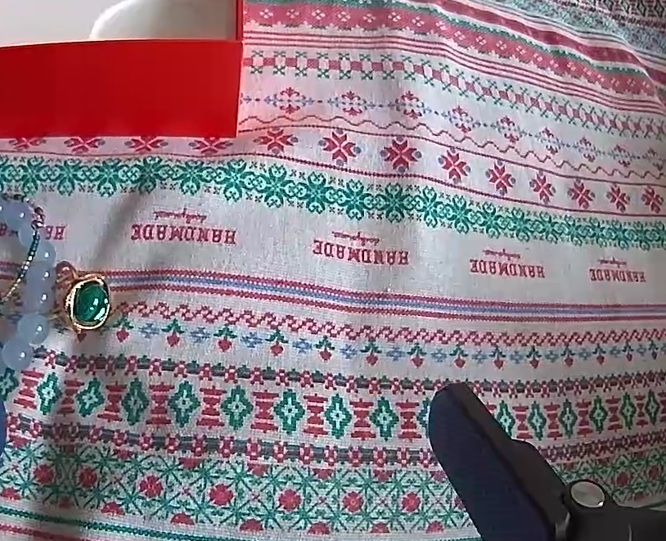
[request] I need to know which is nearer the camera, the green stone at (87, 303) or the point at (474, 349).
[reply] green stone at (87, 303)
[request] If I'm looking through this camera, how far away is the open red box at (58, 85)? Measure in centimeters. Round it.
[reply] 17
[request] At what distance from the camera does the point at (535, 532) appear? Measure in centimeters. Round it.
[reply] 7
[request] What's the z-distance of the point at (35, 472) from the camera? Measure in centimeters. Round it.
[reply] 14
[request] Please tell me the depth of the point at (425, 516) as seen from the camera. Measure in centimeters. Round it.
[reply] 16
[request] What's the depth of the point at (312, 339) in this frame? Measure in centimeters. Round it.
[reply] 19
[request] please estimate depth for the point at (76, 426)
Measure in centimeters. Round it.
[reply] 15
